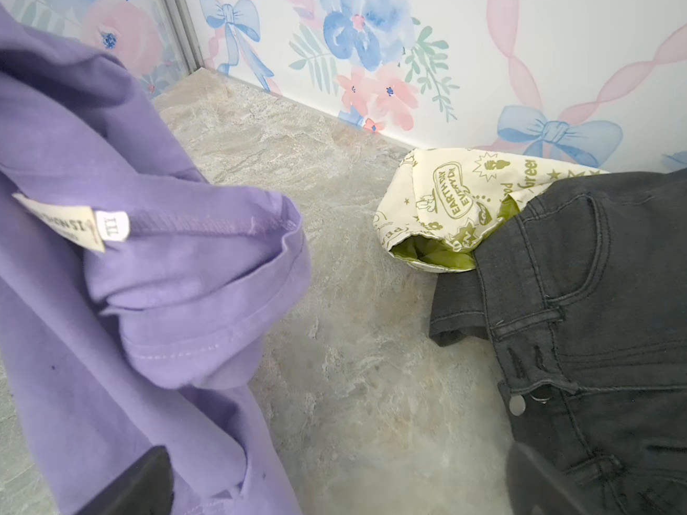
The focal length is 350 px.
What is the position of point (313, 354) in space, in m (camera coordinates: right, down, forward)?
(-0.033, 0.098, 0.377)

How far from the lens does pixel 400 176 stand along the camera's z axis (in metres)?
0.44

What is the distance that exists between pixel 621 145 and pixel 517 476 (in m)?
0.49

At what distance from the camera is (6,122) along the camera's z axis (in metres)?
0.11

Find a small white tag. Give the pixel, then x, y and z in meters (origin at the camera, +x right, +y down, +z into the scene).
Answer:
[82, 223], at (-0.089, -0.011, 0.120)

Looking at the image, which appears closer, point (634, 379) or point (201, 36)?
point (634, 379)

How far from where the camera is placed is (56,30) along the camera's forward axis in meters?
0.55

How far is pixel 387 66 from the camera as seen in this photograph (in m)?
0.53

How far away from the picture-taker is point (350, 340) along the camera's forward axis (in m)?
0.39

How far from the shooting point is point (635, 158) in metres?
0.43

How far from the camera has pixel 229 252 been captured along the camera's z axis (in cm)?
13.1

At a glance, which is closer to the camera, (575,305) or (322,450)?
(575,305)

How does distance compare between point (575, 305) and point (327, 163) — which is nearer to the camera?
point (575, 305)

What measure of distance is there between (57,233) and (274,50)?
1.971 feet

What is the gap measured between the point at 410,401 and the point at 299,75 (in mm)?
543

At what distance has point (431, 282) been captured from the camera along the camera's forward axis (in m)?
0.42

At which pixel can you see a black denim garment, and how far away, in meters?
[653, 331], 0.273 meters

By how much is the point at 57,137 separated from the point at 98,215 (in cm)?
2.6

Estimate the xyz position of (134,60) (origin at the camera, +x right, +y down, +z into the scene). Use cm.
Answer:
(-39.2, -34.6, 66.5)
